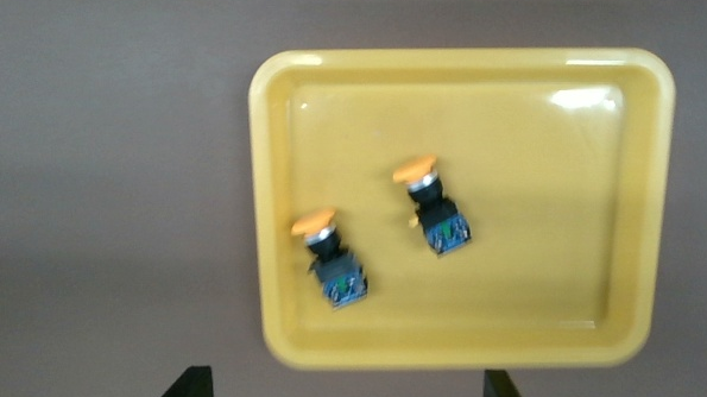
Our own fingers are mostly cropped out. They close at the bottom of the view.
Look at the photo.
### which direction should the robot hand go, and how much, to face the yellow tray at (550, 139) straight on
[a] left 15.6cm, down 9.5cm [b] left 15.6cm, up 9.5cm [c] right 15.6cm, down 9.5cm [d] right 15.6cm, up 9.5cm
[d]

### Ignoring left-right and up-down, how far ahead of the fingers along the approach axis is the yellow tray?
[a] 48.0cm [b] 23.9cm [c] 5.9cm [d] 11.9cm
[b]

